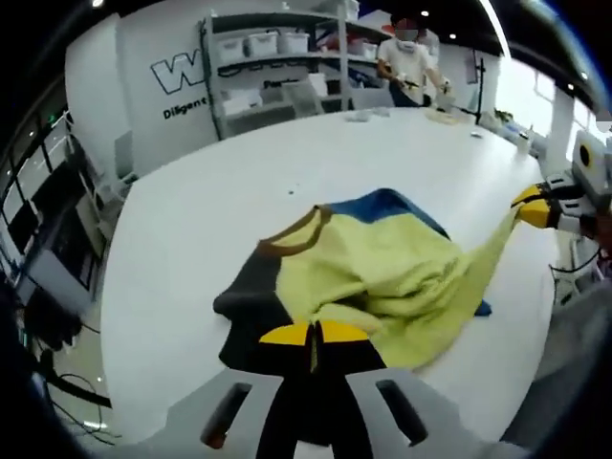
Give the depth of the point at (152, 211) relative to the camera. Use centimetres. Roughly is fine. 42
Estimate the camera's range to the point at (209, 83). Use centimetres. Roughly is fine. 165
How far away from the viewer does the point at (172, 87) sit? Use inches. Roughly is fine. 57
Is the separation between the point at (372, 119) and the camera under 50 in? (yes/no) yes
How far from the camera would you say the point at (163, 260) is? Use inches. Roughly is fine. 12
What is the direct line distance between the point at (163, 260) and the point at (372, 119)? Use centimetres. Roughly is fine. 106
